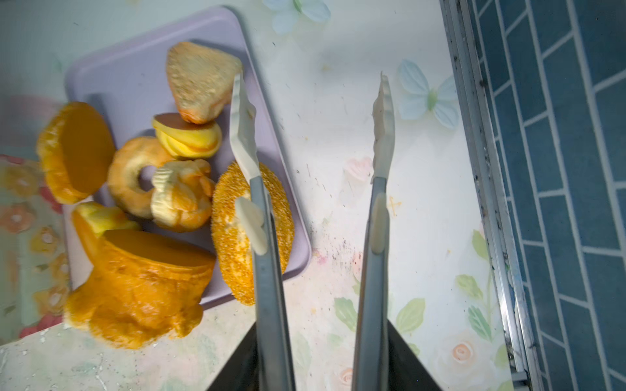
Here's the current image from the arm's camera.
distance, fingertips to the metal rail at pixel (481, 169) = 338 millimeters.
